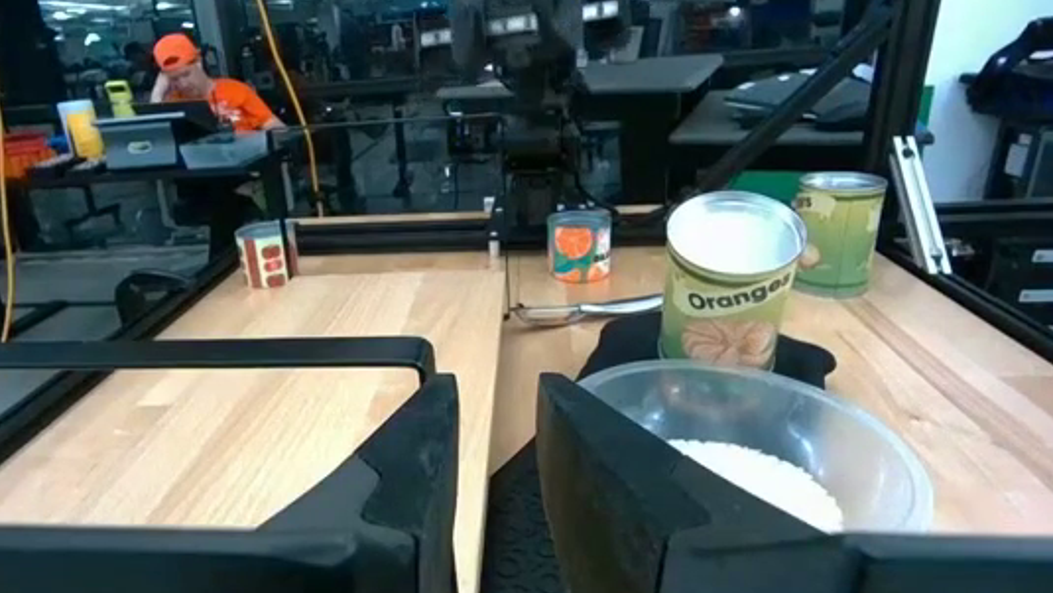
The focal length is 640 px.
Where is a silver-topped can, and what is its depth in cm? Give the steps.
Position in the image: (733, 231)
Edges: (723, 364), (740, 191)
Size in the image = √((740 − 723)² + (364 − 191)²) = 174 px
Real size ≈ 9.7 cm
Distance from the camera = focal length × real size ÷ size in the image = 640 × 9.7 ÷ 174 = 35.7 cm
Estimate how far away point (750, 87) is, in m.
1.196
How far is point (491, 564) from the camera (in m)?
0.294
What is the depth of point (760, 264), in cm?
31.5
